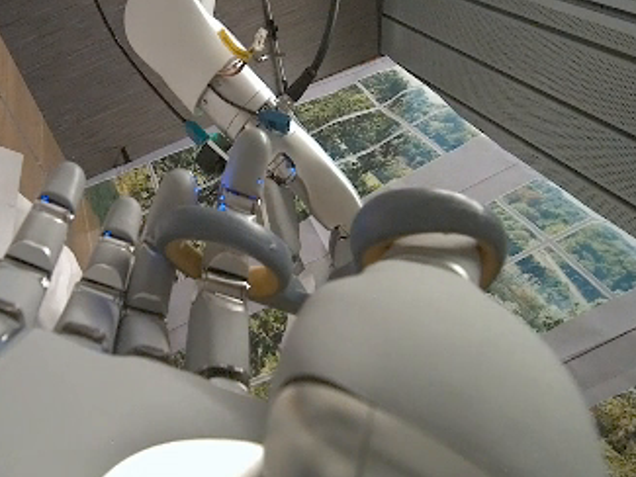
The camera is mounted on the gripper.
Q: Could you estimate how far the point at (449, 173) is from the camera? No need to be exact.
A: Approximately 0.9 m.
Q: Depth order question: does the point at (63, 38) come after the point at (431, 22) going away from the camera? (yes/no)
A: no
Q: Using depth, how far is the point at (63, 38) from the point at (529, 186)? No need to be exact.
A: My estimate is 1.8 m.
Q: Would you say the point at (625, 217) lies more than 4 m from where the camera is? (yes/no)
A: no
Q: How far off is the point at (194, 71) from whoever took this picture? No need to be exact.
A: Somewhere near 0.4 m.
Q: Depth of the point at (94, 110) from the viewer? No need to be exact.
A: 1.9 m or so.
